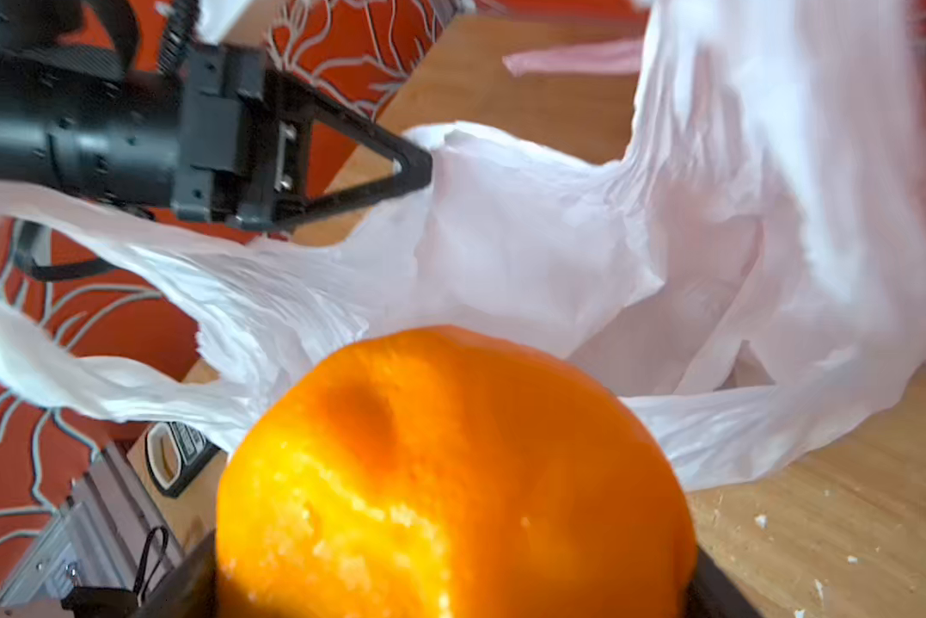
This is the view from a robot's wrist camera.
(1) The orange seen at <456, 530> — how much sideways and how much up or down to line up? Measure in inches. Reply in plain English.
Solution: Move 0.0 inches to the right and 1.2 inches up to align with the orange seen at <456, 530>.
